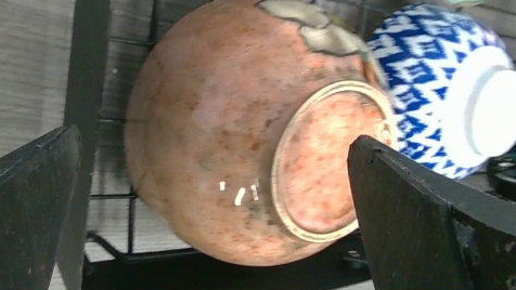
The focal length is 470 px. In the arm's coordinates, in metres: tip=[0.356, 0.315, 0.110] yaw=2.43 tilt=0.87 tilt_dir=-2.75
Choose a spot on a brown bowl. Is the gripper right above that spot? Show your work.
Brown bowl: at (257, 97)
Going straight down, the gripper lands at: (174, 126)
Offset right in the picture: about 0.025 m
Offset up in the picture: about 0.012 m
Picture right, in the arm's axes = (cos(yaw), sin(yaw)) = (cos(2.43), sin(2.43)) = (-0.757, 0.653)
Picture up, in the arm's axes = (-sin(yaw), cos(yaw)) = (-0.653, -0.757)
Move = offset right * picture right + offset up * picture up = 0.025 * (-0.757, 0.653) + 0.012 * (-0.653, -0.757) = (-0.027, 0.007) m
Target = tip + move = (0.356, 0.315) + (-0.027, 0.007) = (0.329, 0.322) m
Length of the move = sqrt((-0.027)^2 + 0.007^2) = 0.028 m
Lined up (within 0.02 m)? 0.028 >= 0.02, so no
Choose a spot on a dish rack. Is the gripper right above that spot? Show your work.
Dish rack: at (142, 284)
Going straight down, the gripper lands at: (174, 126)
Offset right in the picture: about -0.005 m
Offset up in the picture: about -0.076 m
Picture right, in the arm's axes = (cos(yaw), sin(yaw)) = (cos(2.43), sin(2.43)) = (-0.757, 0.653)
Picture up, in the arm's axes = (-sin(yaw), cos(yaw)) = (-0.653, -0.757)
Move = offset right * picture right + offset up * picture up = -0.005 * (-0.757, 0.653) + (-0.076) * (-0.653, -0.757) = (0.053, 0.054) m
Target = tip + move = (0.356, 0.315) + (0.053, 0.054) = (0.409, 0.369) m
Length of the move = sqrt(0.053^2 + 0.054^2) = 0.076 m
Lined up (within 0.02 m)? 0.076 >= 0.02, so no
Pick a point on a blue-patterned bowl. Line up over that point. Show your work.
Blue-patterned bowl: at (459, 89)
Going straight down, the gripper lands at: (174, 126)
Offset right in the picture: about 0.159 m
Offset up in the picture: about 0.007 m
Picture right, in the arm's axes = (cos(yaw), sin(yaw)) = (cos(2.43), sin(2.43)) = (-0.757, 0.653)
Picture up, in the arm's axes = (-sin(yaw), cos(yaw)) = (-0.653, -0.757)
Move = offset right * picture right + offset up * picture up = 0.159 * (-0.757, 0.653) + 0.007 * (-0.653, -0.757) = (-0.125, 0.099) m
Target = tip + move = (0.356, 0.315) + (-0.125, 0.099) = (0.231, 0.414) m
Length of the move = sqrt((-0.125)^2 + 0.099^2) = 0.159 m
Already lined up (within 0.02 m)? 0.159 >= 0.02, so no
